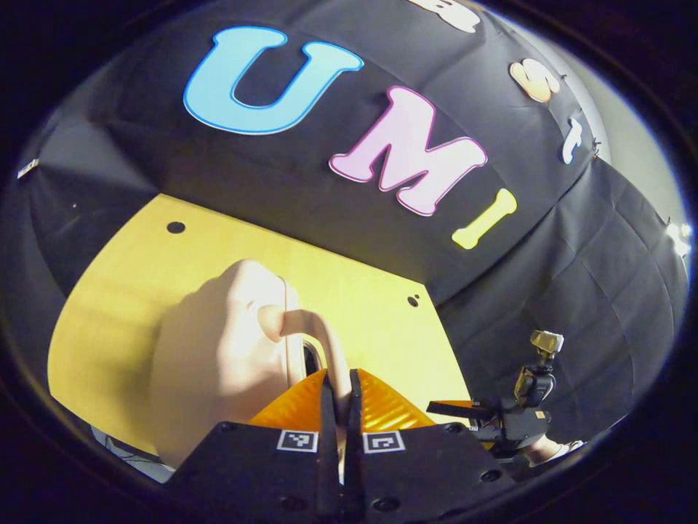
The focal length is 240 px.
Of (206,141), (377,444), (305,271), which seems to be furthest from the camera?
(305,271)

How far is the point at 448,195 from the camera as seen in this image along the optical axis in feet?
2.091

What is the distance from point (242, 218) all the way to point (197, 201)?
0.165 m

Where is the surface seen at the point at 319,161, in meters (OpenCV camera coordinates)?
(-0.071, -0.274, 0.520)

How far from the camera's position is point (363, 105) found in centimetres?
40.6

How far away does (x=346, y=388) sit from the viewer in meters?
0.109

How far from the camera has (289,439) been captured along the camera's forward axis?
5.7 cm

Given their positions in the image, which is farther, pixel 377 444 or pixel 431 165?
pixel 431 165

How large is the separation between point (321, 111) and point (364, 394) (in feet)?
1.782

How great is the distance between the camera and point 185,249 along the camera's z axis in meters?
0.524

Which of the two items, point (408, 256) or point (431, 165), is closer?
point (431, 165)

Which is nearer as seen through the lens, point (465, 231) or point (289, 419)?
point (289, 419)

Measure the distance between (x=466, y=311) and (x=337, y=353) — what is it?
1134 millimetres

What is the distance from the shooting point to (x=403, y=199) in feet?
2.098

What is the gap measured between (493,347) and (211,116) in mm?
1432

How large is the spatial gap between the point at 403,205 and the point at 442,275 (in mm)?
476

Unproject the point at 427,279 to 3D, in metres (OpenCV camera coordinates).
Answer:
(0.340, 0.083, 0.987)

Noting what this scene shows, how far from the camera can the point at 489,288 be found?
39.03 inches

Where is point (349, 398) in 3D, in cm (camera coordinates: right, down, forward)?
(0.0, 8.0, 10.4)

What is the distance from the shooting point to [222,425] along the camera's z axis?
5.8 cm

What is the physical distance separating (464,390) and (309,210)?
86.9cm

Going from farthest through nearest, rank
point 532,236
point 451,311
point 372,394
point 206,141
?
point 451,311 > point 532,236 > point 206,141 > point 372,394

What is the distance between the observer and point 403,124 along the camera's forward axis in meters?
0.447
